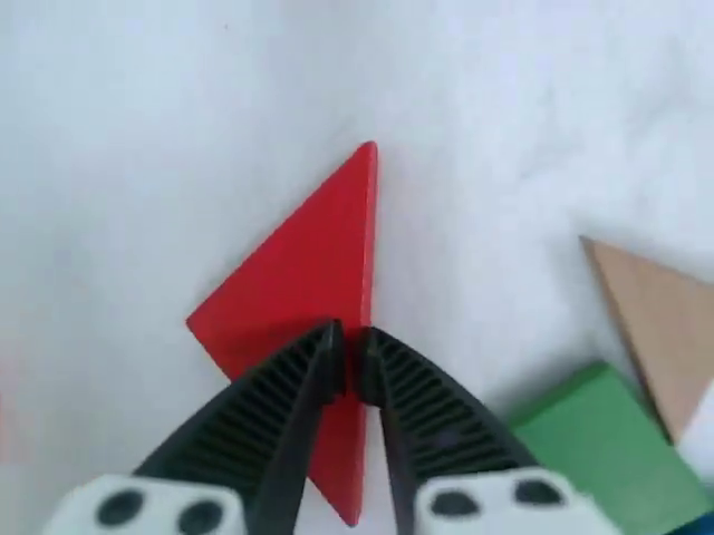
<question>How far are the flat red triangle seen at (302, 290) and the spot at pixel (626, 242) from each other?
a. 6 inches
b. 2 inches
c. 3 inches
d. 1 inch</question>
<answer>c</answer>
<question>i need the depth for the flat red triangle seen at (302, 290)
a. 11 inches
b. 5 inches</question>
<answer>b</answer>
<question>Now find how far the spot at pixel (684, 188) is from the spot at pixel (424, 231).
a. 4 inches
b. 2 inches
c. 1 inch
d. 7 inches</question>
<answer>b</answer>
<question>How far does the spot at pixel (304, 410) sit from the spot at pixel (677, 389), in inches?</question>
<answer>3 inches</answer>
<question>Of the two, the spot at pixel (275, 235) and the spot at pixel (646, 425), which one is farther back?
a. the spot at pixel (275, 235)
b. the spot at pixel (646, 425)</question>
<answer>a</answer>
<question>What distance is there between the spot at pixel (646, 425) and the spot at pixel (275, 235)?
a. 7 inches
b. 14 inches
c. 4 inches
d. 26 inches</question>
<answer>c</answer>
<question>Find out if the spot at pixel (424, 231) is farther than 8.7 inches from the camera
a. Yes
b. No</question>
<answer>b</answer>
